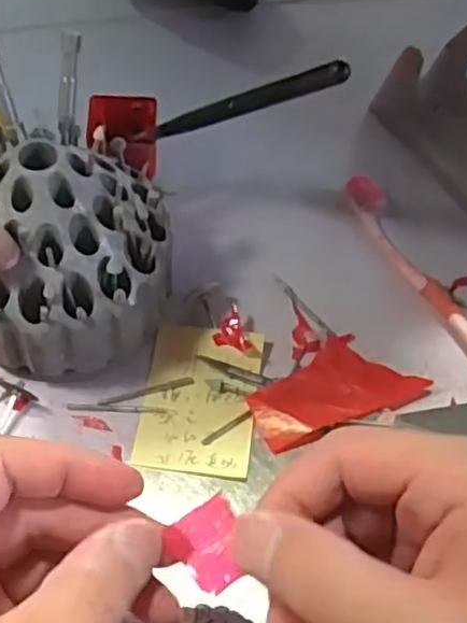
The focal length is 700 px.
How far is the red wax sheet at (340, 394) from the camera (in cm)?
32.5
